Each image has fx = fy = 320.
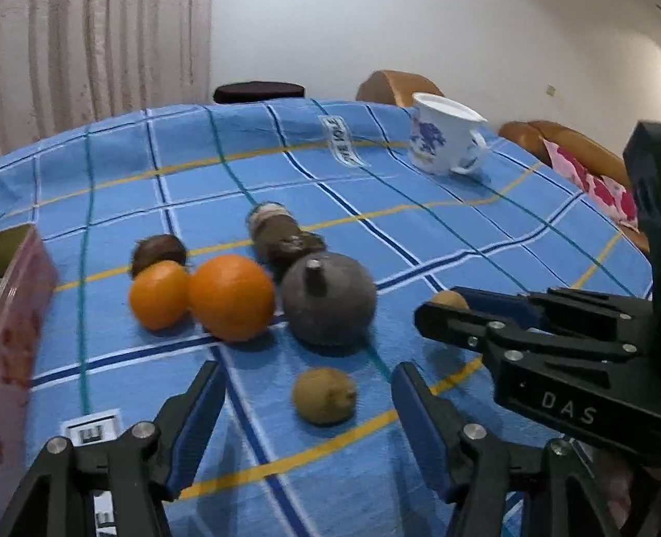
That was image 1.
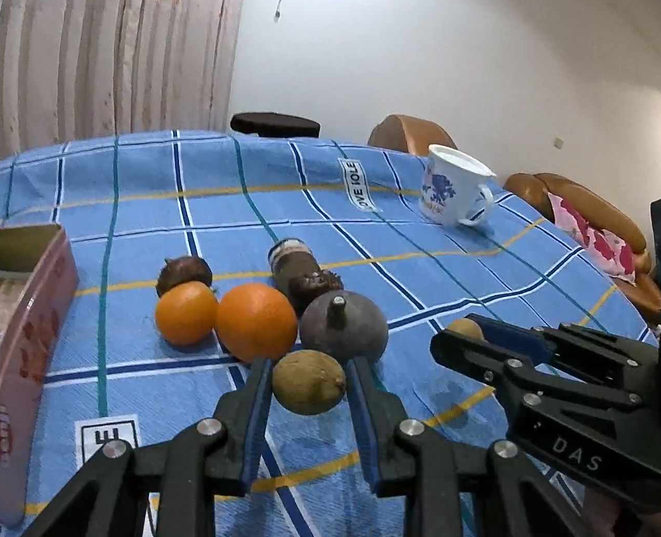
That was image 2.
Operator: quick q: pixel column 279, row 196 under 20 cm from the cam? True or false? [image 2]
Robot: False
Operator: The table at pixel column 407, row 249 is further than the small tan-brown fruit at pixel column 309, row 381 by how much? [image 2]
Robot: Approximately 22.8 cm
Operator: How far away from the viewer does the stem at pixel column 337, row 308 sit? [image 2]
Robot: Approximately 15.8 cm
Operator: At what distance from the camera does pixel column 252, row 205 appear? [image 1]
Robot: Approximately 27.6 cm
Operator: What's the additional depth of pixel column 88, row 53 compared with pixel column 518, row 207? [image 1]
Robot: Approximately 45.3 cm
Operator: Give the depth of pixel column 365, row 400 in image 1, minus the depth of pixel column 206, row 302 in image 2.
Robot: -2.4 cm
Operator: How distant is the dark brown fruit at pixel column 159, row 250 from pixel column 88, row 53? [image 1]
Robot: Approximately 143.5 cm
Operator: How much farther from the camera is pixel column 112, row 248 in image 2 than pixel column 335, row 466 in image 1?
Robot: 11.4 cm
